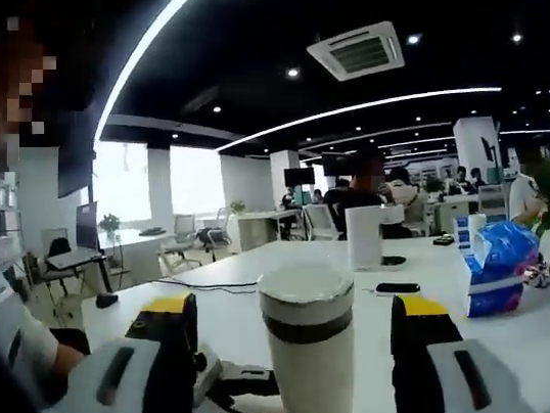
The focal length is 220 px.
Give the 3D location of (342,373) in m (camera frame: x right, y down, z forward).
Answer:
(0.043, 0.114, 0.108)

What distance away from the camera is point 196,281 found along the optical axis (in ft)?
2.465

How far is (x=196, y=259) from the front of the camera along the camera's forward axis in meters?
3.735

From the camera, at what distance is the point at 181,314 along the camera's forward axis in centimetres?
8.2

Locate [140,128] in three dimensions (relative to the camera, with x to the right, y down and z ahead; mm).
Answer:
(-3193, -1788, 4108)

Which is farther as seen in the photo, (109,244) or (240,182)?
(240,182)

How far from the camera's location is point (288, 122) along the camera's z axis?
15.788 ft

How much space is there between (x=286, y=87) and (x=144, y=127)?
3354 millimetres

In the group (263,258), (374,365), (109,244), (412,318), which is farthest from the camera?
(109,244)

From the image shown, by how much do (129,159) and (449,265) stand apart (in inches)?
216.49

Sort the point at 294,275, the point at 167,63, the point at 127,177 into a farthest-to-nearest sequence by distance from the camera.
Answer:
the point at 127,177 → the point at 167,63 → the point at 294,275

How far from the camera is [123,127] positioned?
3.734m

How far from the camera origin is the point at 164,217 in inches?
187.03

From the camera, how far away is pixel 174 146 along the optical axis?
5.208m

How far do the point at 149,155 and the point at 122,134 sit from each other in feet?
3.098

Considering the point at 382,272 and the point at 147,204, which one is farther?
the point at 147,204

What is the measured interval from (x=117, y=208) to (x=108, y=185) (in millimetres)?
522

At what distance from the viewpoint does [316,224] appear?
270.1 centimetres

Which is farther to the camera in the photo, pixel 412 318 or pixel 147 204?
pixel 147 204

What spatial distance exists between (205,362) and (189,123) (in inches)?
192.02

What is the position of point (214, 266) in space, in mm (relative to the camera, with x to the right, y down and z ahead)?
(-287, 279, 957)

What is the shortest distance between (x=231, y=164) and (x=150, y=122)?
296.7 cm

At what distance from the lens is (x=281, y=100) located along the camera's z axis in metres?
3.929
